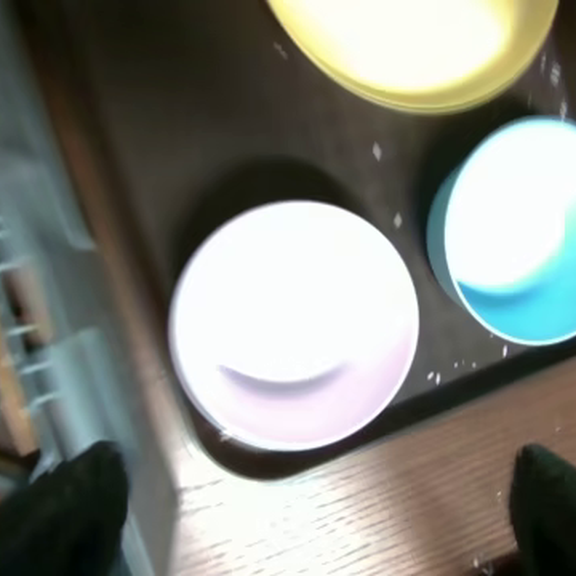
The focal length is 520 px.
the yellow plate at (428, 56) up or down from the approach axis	Up.
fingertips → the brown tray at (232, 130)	22.1 centimeters.
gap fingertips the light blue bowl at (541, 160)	26.7 centimeters.
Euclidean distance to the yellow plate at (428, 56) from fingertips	27.3 centimeters.
